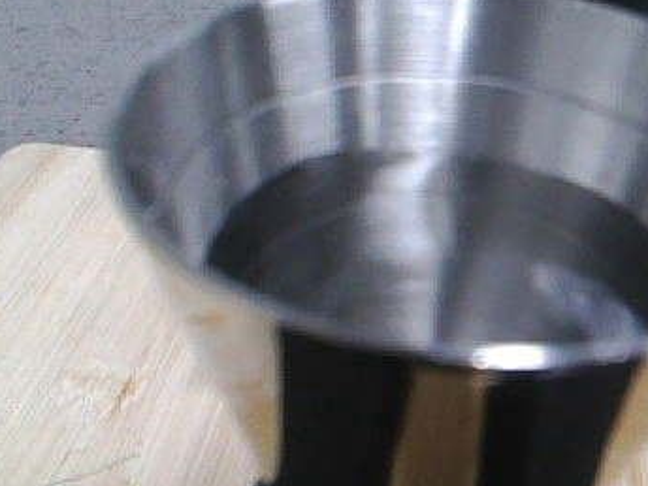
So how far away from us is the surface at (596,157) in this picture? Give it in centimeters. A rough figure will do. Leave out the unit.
8
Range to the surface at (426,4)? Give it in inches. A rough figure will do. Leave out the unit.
3
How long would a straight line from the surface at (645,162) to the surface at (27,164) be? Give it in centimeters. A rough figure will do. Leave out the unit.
25
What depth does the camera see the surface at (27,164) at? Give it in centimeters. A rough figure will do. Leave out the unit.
30
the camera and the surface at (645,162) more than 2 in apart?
yes
